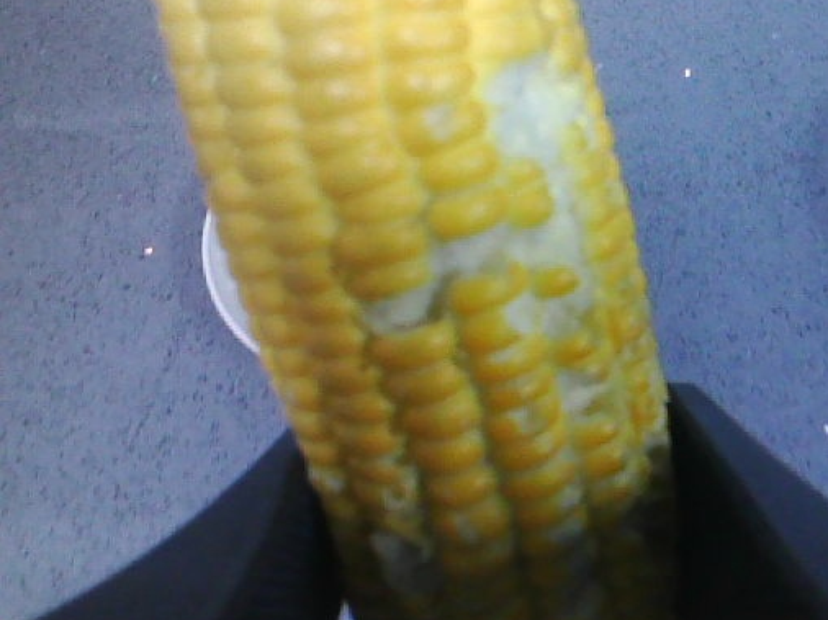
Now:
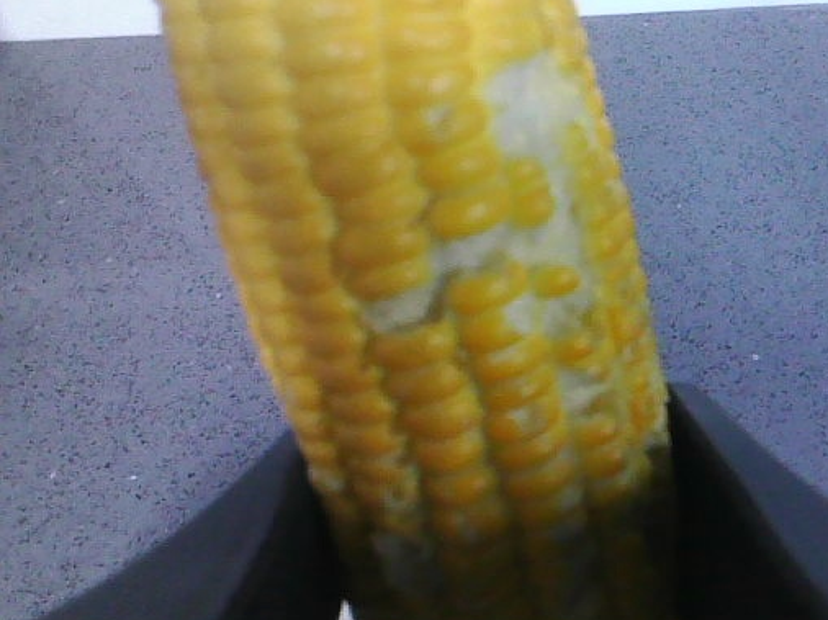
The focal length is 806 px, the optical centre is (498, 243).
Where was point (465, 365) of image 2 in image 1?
moved
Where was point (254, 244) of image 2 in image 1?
moved
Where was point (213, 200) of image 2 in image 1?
moved
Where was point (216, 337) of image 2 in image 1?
hidden
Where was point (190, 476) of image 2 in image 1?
hidden
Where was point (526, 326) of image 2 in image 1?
moved
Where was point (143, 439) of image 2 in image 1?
hidden
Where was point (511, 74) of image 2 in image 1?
moved
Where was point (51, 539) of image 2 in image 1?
[137, 159]
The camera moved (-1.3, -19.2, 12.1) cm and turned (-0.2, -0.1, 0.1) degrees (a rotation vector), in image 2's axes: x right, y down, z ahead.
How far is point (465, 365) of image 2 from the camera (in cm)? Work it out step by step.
Match in image 1: it moved, so can't triangulate
Depth ~ 8.1 cm
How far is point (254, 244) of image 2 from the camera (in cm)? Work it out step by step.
Match in image 1: it moved, so can't triangulate
Depth ~ 8.0 cm
